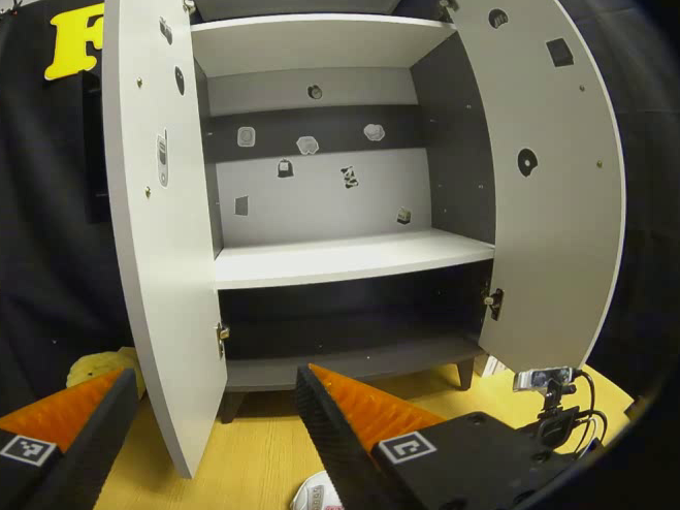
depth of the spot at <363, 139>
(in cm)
71.5 cm
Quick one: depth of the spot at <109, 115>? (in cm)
15.5 cm
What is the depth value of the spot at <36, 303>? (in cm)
64.1 cm
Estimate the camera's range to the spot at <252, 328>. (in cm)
66.3 cm
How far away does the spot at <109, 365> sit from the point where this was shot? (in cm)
52.2 cm
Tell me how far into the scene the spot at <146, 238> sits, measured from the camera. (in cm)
20.4 cm
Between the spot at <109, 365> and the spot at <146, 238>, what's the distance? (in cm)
52.7 cm
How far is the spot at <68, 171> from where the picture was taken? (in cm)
64.6 cm
